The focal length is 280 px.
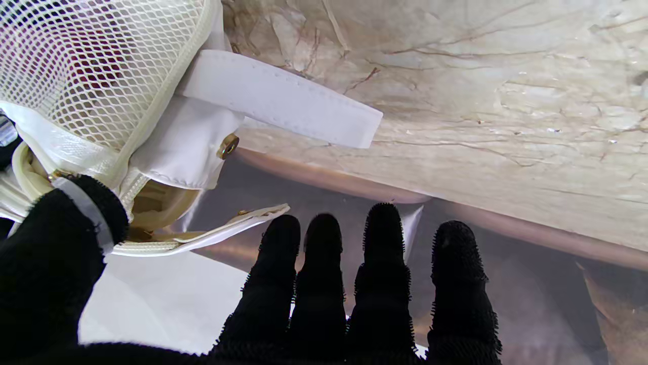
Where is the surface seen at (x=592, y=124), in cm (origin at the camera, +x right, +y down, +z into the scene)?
(15.4, -3.8, 15.2)

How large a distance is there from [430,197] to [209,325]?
42.0 cm

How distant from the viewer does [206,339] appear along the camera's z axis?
45.4cm

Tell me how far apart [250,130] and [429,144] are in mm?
271

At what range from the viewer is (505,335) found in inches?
14.54

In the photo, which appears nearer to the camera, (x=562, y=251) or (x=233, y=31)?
(x=233, y=31)

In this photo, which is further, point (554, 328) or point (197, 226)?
point (197, 226)

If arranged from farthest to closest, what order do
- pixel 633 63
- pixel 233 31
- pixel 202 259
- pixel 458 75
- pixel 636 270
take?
pixel 202 259, pixel 636 270, pixel 233 31, pixel 458 75, pixel 633 63

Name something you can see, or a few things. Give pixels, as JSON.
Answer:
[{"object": "mesh pocket", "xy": [85, 66]}]

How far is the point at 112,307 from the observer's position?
0.518 metres

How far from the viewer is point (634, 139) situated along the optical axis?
153mm

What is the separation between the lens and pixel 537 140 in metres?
0.186

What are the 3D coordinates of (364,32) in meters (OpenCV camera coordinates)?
(0.024, -0.079, 0.138)

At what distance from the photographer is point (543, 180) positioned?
0.806ft

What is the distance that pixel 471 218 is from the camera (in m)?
0.425

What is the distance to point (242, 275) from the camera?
0.478 meters

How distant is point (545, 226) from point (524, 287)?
9.1 cm
